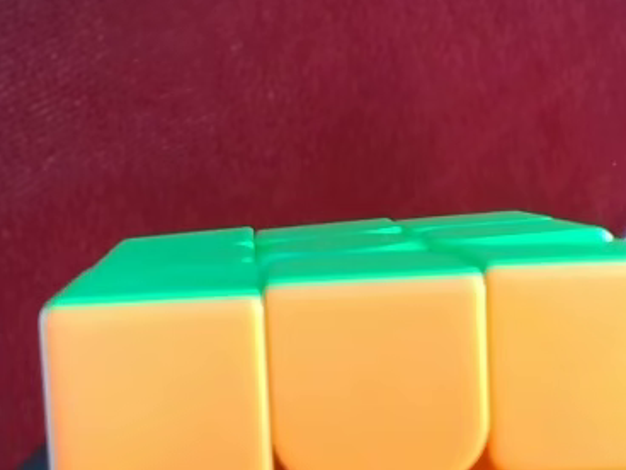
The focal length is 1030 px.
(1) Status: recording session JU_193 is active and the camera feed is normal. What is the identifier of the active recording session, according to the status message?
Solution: JU_193
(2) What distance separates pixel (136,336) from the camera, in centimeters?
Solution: 8.0
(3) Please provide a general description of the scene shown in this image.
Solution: The image shows a close view of a puzzle cube, with an orange side facing the camera and a green side on top. The cube is divided into smaller blocks and extends beyond the edge of the frame. Behind it is a plain, dark red surface.
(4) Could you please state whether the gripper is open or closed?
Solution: This cannot be determined, as no gripper fingers are clearly visible in the image.
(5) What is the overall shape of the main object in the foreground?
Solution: A cube, partly out of frame
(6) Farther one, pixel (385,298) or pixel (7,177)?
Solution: pixel (7,177)
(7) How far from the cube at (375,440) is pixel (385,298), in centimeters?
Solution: 1.1
